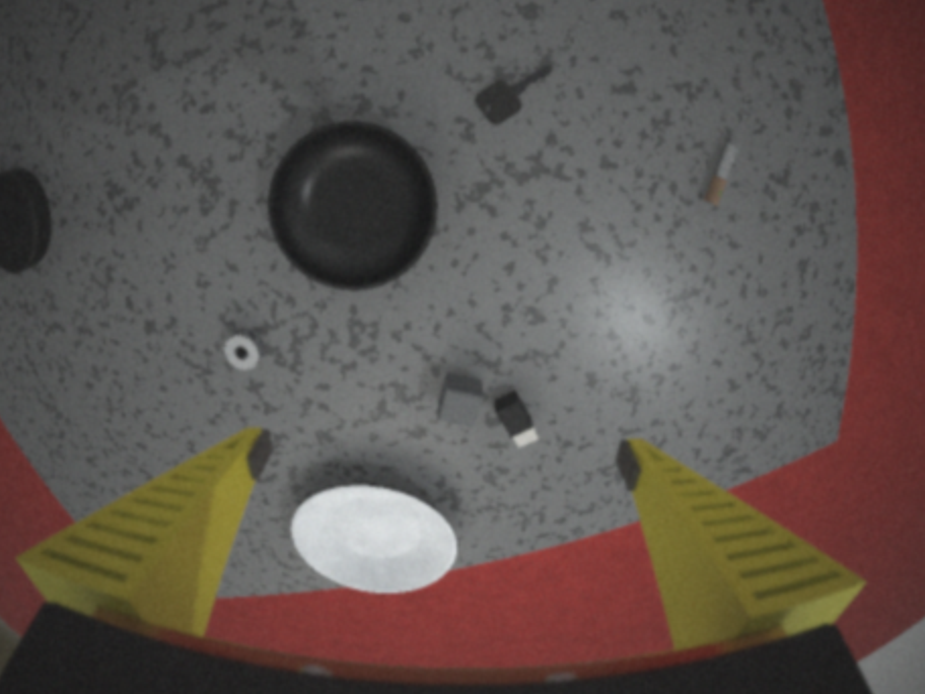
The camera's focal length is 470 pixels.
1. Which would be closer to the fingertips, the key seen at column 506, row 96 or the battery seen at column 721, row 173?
The closer one is the key.
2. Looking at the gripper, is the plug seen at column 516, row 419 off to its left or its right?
Right, I think.
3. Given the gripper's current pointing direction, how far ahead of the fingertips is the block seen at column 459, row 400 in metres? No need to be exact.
0.17 m.
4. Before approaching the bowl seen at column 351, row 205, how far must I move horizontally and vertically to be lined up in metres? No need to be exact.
Move 0.06 m left and 0.04 m up to align with the bowl seen at column 351, row 205.
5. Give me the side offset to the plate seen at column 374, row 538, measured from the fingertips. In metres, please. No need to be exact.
Approximately 0.07 m left.
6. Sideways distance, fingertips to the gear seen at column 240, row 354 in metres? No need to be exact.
0.15 m left.
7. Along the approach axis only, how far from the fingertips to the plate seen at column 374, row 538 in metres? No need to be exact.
Approx. 0.19 m.
